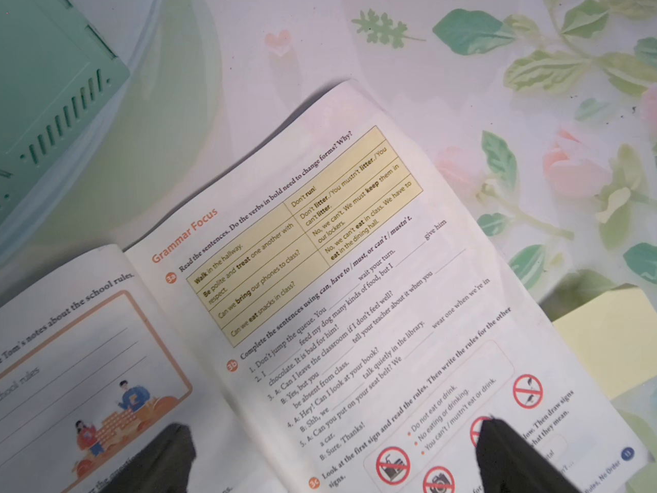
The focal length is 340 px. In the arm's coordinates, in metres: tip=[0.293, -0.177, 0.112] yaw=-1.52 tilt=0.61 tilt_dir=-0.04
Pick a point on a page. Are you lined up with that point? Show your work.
Page: pixel (368, 330)
Going straight down, the gripper lands at: (327, 346)
Gap right in the image ≈ 0.022 m
Gap up in the image ≈ 0.008 m
Image right, in the arm's axes = (cos(yaw), sin(yaw)) = (cos(-1.52), sin(-1.52)) = (0.051, -0.999)
Image up, in the arm's axes = (-sin(yaw), cos(yaw)) = (0.999, 0.051)
Move = gap right * image right + gap up * image up = 0.022 * (0.051, -0.999) + 0.008 * (0.999, 0.051) = (0.009, -0.022) m
New position = tip + move = (0.293, -0.177) + (0.009, -0.022) = (0.302, -0.199) m
Distance to move = sqrt(0.009^2 + (-0.022)^2) = 0.024 m
Lined up (within 0.02 m)? 0.024 >= 0.02, so no
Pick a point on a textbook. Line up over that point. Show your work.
Textbook: pixel (317, 320)
Going straight down, the gripper lands at: (327, 346)
Gap right in the image ≈ -0.005 m
Gap up in the image ≈ 0.013 m
Image right, in the arm's axes = (cos(yaw), sin(yaw)) = (cos(-1.52), sin(-1.52)) = (0.051, -0.999)
Image up, in the arm's axes = (-sin(yaw), cos(yaw)) = (0.999, 0.051)
Move = gap right * image right + gap up * image up = -0.005 * (0.051, -0.999) + 0.013 * (0.999, 0.051) = (0.013, 0.006) m
New position = tip + move = (0.293, -0.177) + (0.013, 0.006) = (0.306, -0.171) m
Distance to move = sqrt(0.013^2 + 0.006^2) = 0.014 m
Lined up before the move (within 0.02 m)? 0.014 < 0.02, so yes
